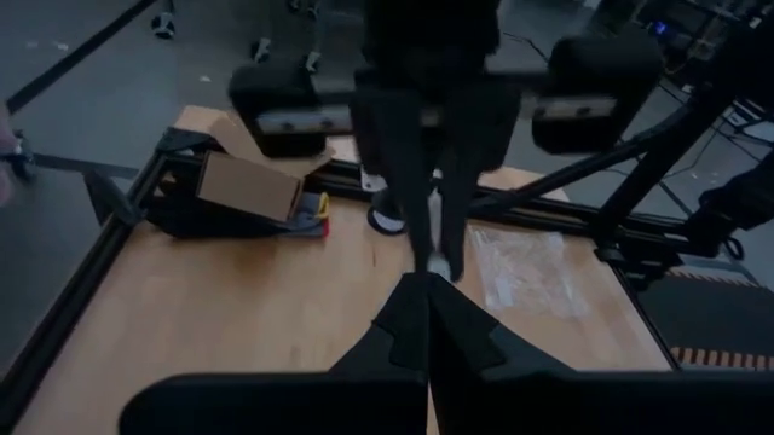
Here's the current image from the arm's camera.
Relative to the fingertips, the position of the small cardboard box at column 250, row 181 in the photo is higher.
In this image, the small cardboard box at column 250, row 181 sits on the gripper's left.
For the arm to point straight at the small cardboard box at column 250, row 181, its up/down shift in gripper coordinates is 2.0in down.
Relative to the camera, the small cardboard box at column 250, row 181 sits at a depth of 17.0in.
